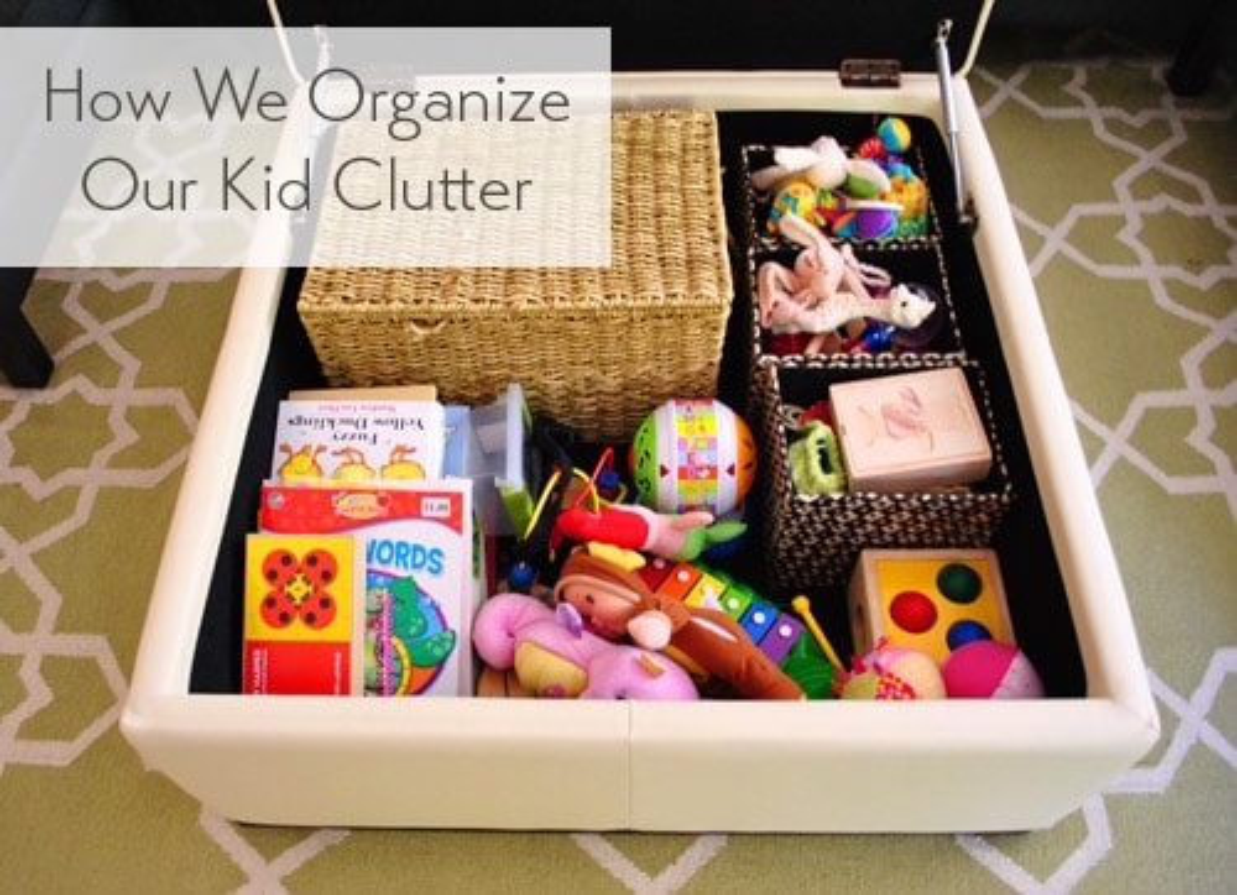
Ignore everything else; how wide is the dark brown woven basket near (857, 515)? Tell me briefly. Around 0.24 metres across.
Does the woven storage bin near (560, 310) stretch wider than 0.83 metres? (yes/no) No
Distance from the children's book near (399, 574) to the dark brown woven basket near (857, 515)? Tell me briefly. 0.44 metres or so.
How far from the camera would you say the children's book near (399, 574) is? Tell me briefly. That's 1.68 metres.
